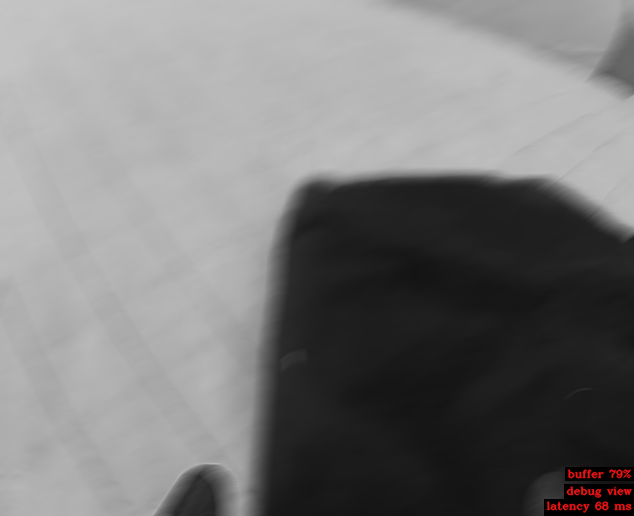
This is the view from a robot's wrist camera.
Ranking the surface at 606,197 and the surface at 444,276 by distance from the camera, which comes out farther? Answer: The surface at 606,197
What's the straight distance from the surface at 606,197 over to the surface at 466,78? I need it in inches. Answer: 6.1 inches
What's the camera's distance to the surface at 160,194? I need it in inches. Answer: 8.7 inches
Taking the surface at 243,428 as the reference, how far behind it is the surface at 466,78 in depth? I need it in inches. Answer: 9.4 inches
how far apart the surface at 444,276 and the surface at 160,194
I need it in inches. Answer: 5.1 inches
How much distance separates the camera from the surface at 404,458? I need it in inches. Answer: 5.6 inches
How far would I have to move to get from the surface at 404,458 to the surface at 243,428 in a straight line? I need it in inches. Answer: 2.1 inches
